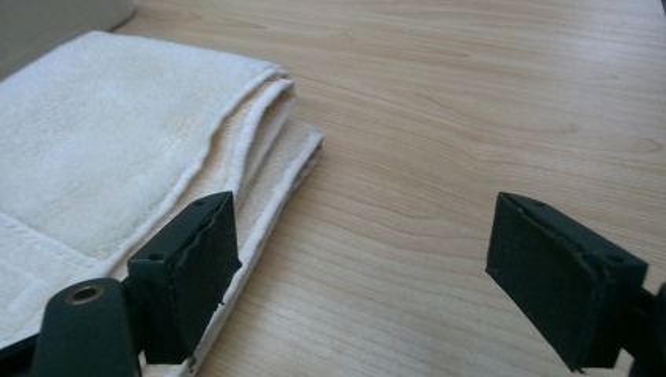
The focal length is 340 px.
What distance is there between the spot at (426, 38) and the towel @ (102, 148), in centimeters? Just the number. 23.9
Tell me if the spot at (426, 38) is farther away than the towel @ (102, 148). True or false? True
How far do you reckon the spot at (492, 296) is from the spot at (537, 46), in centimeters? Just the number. 20.9
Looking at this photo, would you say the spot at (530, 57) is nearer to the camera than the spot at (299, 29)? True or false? True
